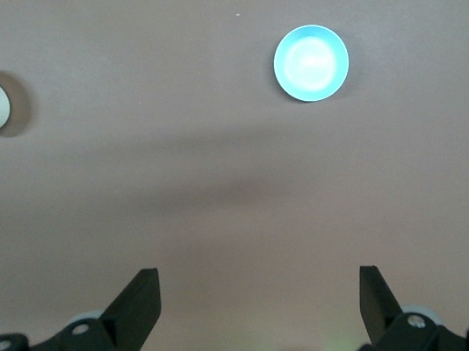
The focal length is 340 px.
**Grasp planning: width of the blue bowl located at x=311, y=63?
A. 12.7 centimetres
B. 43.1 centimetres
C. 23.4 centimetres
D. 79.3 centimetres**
A

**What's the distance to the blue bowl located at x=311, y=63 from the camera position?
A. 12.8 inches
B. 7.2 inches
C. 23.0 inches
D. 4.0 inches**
C

